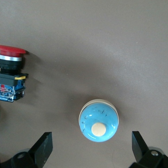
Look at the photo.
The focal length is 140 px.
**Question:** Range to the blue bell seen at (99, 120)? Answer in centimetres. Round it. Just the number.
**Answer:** 19

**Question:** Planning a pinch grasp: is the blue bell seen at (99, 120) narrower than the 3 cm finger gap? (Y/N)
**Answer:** N

